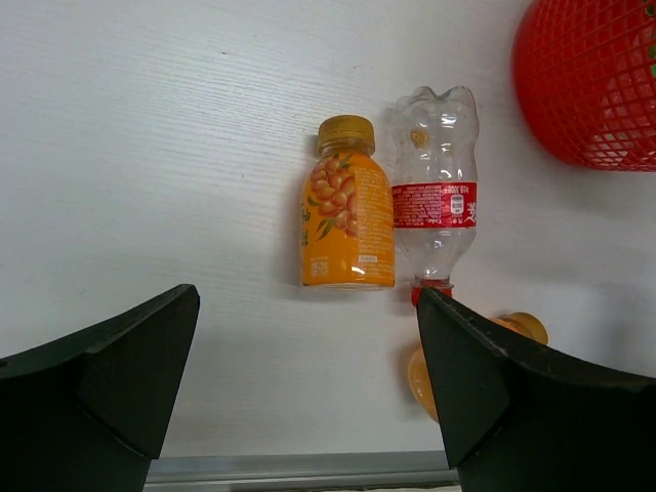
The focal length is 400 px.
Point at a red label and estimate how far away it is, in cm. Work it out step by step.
Location: (424, 205)
Opposite edges: (434, 182), (434, 228)
Size in pixels = 228 - 182 = 46 px
Actual size ≈ 3.0 cm
Distance from the camera = focal length · actual size / size in pixels = 400 · 3.0 / 46 = 26.1 cm
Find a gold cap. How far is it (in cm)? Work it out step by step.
Location: (340, 127)
Opposite edges: (319, 131), (373, 133)
Size in pixels = √((373 - 319)² + (133 - 131)²) = 54 px
Actual size ≈ 3.6 cm
Distance from the camera = focal length · actual size / size in pixels = 400 · 3.6 / 54 = 26.7 cm
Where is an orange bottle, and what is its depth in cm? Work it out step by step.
Location: (346, 210)
Opposite edges: (301, 202), (392, 202)
Size in pixels = 392 - 301 = 91 px
Actual size ≈ 5.7 cm
Distance from the camera = focal length · actual size / size in pixels = 400 · 5.7 / 91 = 25.1 cm
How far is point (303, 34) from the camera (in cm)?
28.8
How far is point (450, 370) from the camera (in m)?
0.113
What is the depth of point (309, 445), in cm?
31.8
